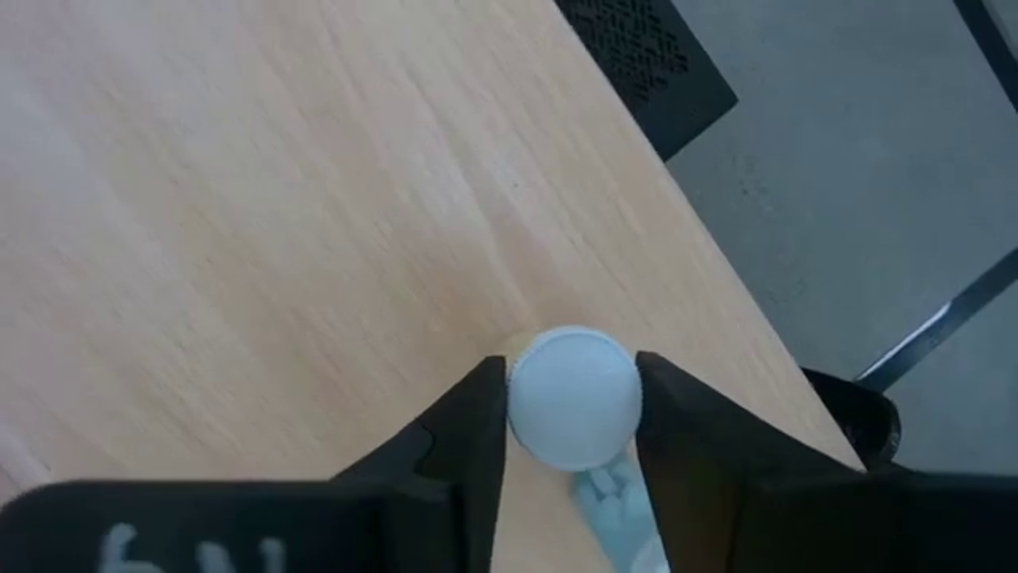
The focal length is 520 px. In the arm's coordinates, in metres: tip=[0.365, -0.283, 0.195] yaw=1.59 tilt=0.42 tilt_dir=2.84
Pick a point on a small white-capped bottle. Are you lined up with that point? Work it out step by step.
Small white-capped bottle: at (575, 397)
Where the gripper would land: (563, 379)
Gap right in the image ~ -0.002 m
Gap up in the image ~ -0.001 m
Image right, in the arm's axes = (cos(yaw), sin(yaw)) = (cos(1.59), sin(1.59)) = (-0.019, 1.000)
Image up, in the arm's axes = (-sin(yaw), cos(yaw)) = (-1.000, -0.019)
Move = gap right * image right + gap up * image up = -0.002 * (-0.019, 1.000) + (-0.001) * (-1.000, -0.019) = (0.001, -0.002) m
Target = tip + move = (0.365, -0.283) + (0.001, -0.002) = (0.366, -0.285) m
Length of the move = sqrt(0.001**2 + (-0.002)**2) = 0.002 m
Lined up (within 0.02 m)? 0.002 < 0.02, so yes
